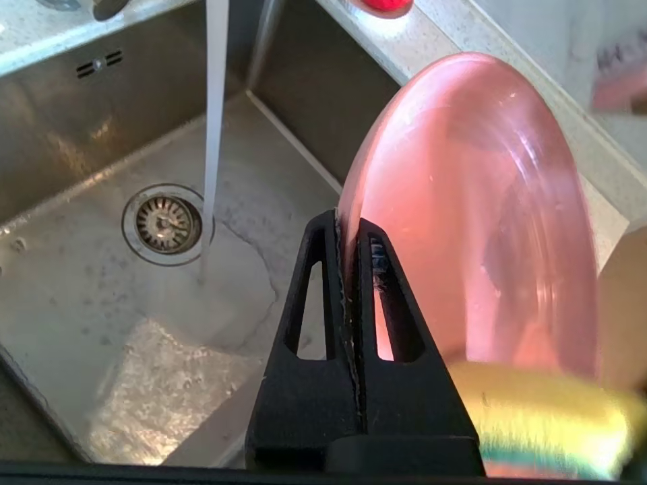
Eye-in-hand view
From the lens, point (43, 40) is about 0.36 metres away.
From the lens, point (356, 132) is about 0.59 metres away.
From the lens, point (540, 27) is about 0.48 metres away.
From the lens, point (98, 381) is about 0.46 metres away.
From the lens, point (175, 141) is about 0.60 metres away.
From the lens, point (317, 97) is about 0.60 metres away.
